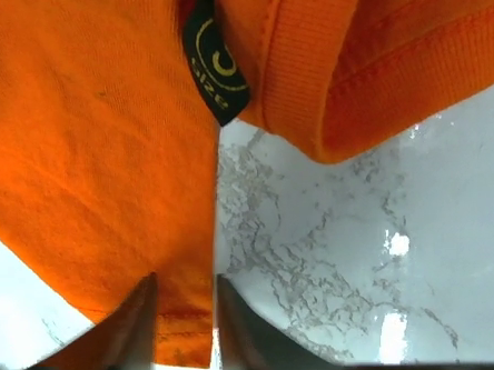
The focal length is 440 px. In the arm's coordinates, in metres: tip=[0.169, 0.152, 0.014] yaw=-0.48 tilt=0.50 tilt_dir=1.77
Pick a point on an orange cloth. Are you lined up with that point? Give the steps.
Orange cloth: pixel (30, 79)
Where the gripper would land: (186, 282)
Error right in the image ≈ -0.037 m
Error up in the image ≈ 0.069 m
Image right, in the arm's axes = (cos(yaw), sin(yaw)) = (cos(-0.48), sin(-0.48)) = (0.887, -0.462)
Image up, in the arm's axes = (-sin(yaw), cos(yaw)) = (0.462, 0.887)
Move = error right * image right + error up * image up = -0.037 * (0.887, -0.462) + 0.069 * (0.462, 0.887) = (-0.001, 0.078) m
Target = tip + move = (0.169, 0.152) + (-0.001, 0.078) = (0.168, 0.230) m
Distance to move = sqrt((-0.001)^2 + 0.078^2) = 0.078 m
Lined up (within 0.02 m)? 0.078 >= 0.02, so no
